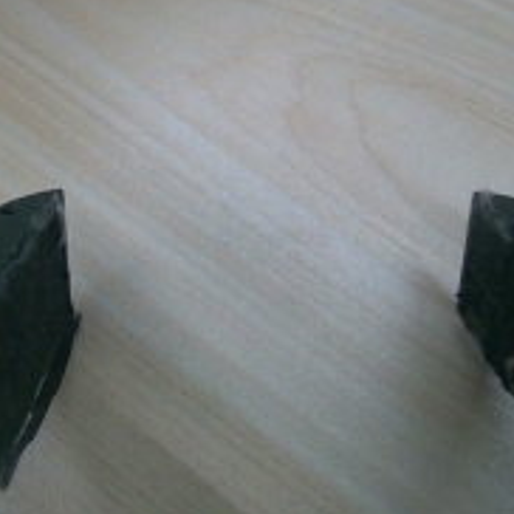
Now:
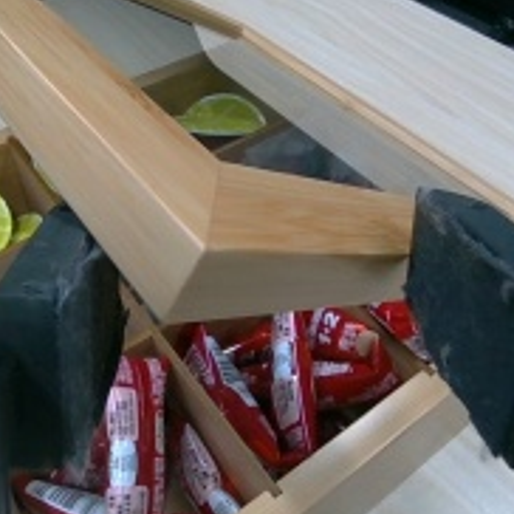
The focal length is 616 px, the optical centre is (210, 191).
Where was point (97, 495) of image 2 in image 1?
out of view
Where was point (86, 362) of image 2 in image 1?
on the gripper
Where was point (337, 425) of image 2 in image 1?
out of view
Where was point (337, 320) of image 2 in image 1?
out of view
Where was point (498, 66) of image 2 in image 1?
out of view
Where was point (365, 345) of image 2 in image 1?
out of view
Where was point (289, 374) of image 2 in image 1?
out of view
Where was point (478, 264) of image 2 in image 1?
on the gripper
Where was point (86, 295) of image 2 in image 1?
on the gripper
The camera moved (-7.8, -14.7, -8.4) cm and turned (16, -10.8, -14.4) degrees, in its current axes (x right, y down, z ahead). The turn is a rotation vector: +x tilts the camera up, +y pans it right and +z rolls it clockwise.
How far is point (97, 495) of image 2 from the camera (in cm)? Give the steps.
Match in image 1: out of view, so can't triangulate
Depth ≈ 22.0 cm
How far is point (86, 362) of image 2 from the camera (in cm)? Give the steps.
Match in image 1: it moves with the camera, so can't triangulate
Depth ≈ 7.6 cm
